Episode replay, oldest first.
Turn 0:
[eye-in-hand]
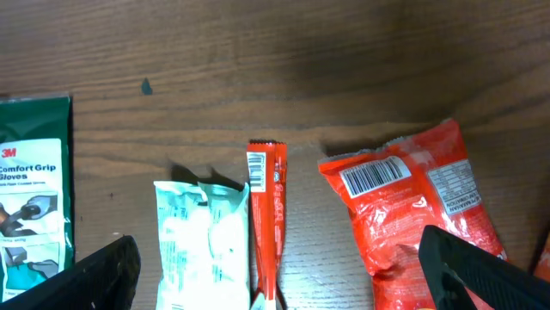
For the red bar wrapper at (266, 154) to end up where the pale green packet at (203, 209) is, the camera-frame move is 5.0 cm left, 4.3 cm down and 1.1 cm back.
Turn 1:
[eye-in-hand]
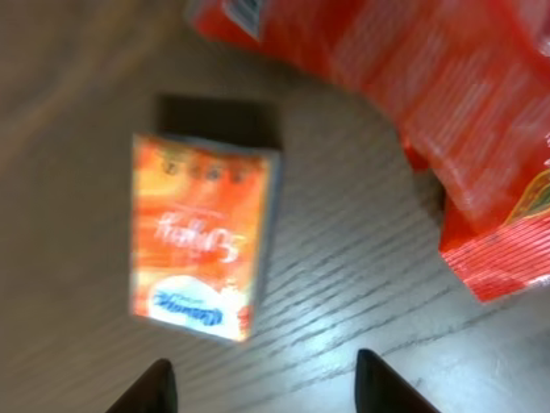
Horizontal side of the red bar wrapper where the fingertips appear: left
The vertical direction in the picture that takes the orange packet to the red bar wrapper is up.
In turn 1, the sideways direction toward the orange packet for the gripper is left.
